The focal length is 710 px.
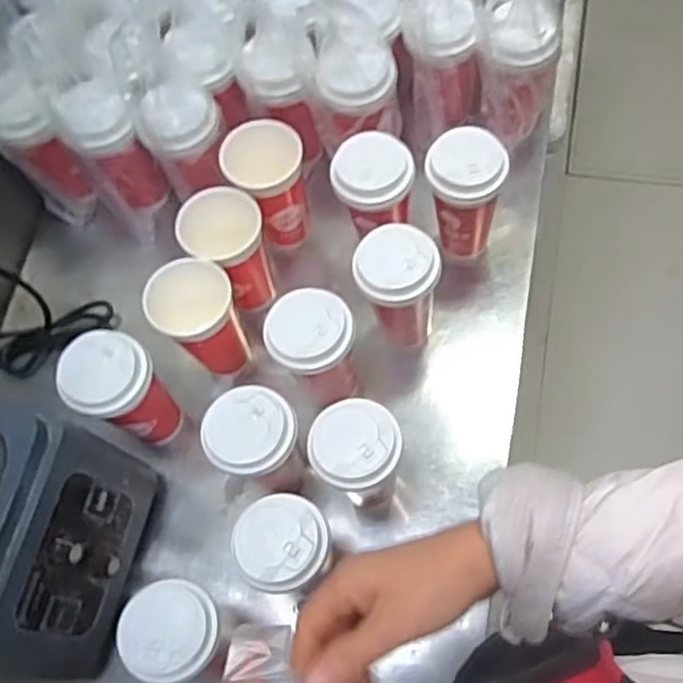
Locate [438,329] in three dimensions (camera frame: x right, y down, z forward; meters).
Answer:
(0.115, -0.009, 0.827)

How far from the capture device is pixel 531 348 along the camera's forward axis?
1699 millimetres

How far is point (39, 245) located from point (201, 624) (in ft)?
1.851

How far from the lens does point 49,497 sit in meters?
0.609

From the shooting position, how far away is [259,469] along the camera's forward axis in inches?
24.62

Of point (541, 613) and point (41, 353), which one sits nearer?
point (541, 613)

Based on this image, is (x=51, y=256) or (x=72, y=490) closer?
(x=72, y=490)

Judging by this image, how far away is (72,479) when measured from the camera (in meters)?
0.634

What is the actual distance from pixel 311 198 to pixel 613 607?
2.246ft

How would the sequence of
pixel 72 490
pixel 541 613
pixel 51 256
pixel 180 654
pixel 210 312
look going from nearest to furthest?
1. pixel 541 613
2. pixel 180 654
3. pixel 72 490
4. pixel 210 312
5. pixel 51 256

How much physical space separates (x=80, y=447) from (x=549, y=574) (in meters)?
0.455

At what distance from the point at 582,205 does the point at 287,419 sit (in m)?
1.569

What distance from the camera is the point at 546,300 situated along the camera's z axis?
172.0 cm

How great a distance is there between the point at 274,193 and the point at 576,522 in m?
0.547

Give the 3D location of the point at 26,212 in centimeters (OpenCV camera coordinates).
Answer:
(-36.1, -13.9, 92.9)

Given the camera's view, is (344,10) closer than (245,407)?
No

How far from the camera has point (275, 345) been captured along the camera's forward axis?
0.677m

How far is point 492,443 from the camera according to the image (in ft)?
2.434

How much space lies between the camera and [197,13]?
856 mm

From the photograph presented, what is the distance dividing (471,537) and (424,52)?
2.045 ft

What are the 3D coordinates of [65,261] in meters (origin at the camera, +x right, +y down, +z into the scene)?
(-0.327, -0.086, 0.944)

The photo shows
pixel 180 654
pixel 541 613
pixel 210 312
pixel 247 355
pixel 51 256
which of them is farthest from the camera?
pixel 51 256

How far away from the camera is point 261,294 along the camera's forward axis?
2.712 ft
